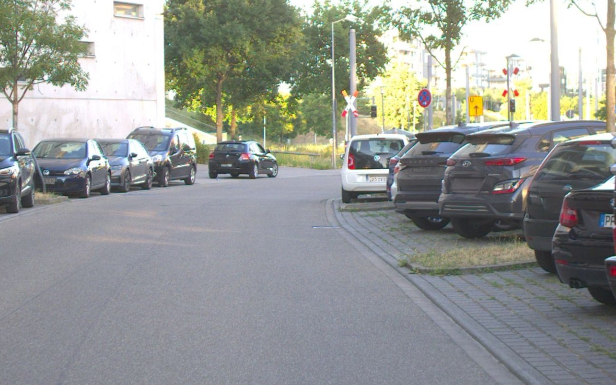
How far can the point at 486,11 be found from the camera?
34302 millimetres

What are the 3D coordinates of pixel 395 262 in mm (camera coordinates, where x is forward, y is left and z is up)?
(19584, -1040, -823)

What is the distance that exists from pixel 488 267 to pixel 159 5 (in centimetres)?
4405

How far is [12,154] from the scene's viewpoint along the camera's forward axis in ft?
103

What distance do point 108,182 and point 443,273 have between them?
79.7ft

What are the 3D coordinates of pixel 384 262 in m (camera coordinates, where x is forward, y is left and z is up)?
(19.55, -0.91, -0.82)

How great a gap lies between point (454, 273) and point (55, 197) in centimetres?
1967

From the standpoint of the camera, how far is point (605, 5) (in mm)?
19710

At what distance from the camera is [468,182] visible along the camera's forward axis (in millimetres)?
22000

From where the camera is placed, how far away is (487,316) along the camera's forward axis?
13502 millimetres

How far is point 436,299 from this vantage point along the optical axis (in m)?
15.2

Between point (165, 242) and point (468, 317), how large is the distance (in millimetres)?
9846

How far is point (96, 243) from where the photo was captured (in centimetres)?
2254

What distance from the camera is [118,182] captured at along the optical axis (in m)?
42.3

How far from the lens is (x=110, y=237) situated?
23.7 m

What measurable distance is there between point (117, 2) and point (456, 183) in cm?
3666

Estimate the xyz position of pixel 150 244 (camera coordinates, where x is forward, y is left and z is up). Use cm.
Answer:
(2252, 216, -71)
